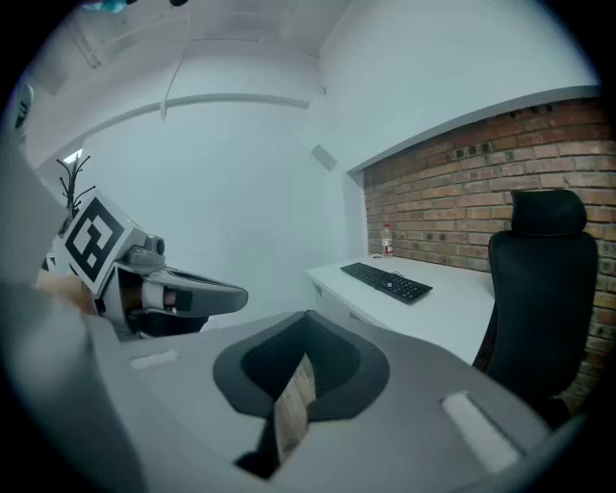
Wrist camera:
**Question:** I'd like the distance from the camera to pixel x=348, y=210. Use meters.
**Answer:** Close to 1.093 meters.

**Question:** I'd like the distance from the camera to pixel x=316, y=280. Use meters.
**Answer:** Close to 0.709 meters.

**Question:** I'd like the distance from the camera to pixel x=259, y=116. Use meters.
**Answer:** Close to 0.953 meters.

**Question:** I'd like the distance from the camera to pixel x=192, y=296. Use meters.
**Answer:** Close to 0.095 meters.

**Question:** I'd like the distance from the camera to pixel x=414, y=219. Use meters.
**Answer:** Close to 0.752 meters.

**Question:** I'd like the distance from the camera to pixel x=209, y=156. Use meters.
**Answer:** Close to 0.869 meters.

